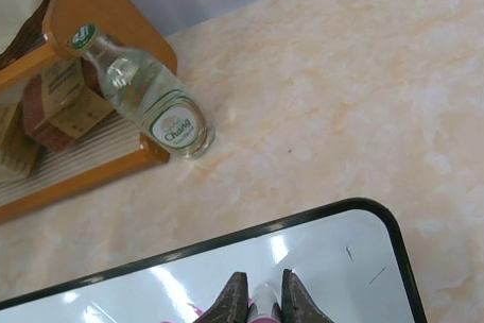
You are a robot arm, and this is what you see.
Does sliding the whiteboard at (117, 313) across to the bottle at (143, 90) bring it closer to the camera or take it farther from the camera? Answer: farther
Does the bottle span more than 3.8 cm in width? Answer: yep
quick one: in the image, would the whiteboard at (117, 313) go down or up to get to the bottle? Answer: up
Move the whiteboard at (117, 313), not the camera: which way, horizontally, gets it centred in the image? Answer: right
